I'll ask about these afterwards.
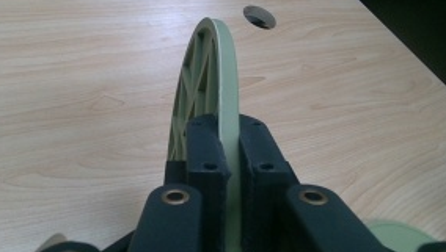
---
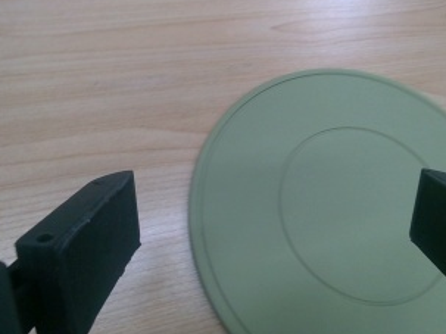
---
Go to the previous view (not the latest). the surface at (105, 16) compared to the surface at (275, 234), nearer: the surface at (275, 234)
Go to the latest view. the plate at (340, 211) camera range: 146 mm
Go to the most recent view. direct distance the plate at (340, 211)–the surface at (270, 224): 34 mm
